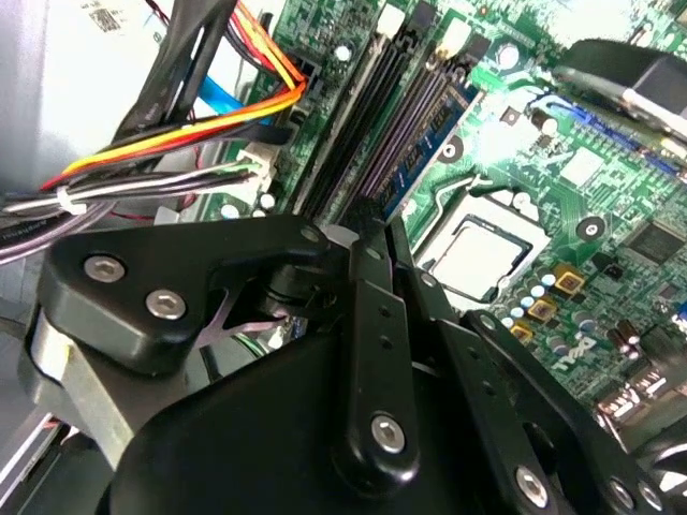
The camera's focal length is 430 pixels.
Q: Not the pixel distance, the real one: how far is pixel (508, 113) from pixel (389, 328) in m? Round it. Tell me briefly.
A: Estimated: 0.11m.
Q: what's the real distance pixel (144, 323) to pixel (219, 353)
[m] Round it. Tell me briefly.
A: They're about 0.20m apart.
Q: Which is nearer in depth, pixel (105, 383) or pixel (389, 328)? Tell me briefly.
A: The nearer one is pixel (105, 383).
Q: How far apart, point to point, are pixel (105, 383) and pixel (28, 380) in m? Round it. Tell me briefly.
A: Around 0.03m.
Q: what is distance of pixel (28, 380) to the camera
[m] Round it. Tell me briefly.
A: Pixel (28, 380) sits about 0.08m away.
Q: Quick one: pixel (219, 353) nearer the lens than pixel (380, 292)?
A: no
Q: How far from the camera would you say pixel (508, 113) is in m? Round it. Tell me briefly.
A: Somewhere near 0.16m.
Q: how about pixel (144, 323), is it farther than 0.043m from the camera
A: yes
